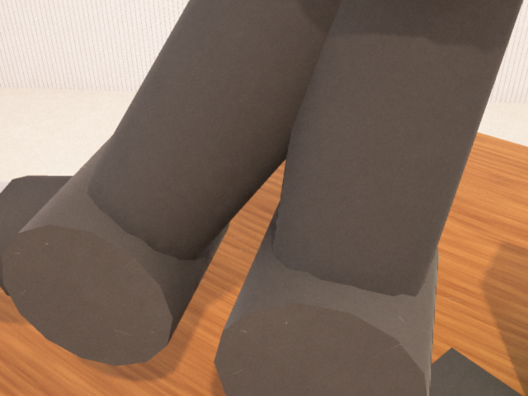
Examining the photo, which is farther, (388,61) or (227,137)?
(227,137)

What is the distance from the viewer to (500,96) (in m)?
2.69

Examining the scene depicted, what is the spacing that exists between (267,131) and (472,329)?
14.03 inches

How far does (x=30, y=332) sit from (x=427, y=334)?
1.230 feet

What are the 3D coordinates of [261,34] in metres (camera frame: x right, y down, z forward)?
(-0.001, -0.061, 0.233)

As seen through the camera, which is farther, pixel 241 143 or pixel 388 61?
pixel 241 143

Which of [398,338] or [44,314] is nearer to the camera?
[398,338]

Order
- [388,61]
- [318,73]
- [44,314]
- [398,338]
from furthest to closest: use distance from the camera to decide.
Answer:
[44,314]
[398,338]
[318,73]
[388,61]

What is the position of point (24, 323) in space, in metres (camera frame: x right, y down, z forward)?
(-0.209, 0.110, 0.550)

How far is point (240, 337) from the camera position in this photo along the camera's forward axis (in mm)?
293

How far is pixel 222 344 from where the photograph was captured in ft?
0.98

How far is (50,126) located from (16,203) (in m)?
2.31

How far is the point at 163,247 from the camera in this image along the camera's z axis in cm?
33.0

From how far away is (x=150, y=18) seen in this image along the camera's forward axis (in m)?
2.62

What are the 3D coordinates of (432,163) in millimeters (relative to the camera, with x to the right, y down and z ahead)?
(65, -13, 243)

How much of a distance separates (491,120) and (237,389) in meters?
2.48

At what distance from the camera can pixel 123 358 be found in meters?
0.37

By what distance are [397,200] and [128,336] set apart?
0.594ft

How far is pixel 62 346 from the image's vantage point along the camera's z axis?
37.5 cm

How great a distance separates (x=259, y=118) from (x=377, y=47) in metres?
0.06

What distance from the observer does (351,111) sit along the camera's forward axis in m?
0.23

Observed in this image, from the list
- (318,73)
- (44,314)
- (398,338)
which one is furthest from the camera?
(44,314)

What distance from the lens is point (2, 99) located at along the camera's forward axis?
2759mm
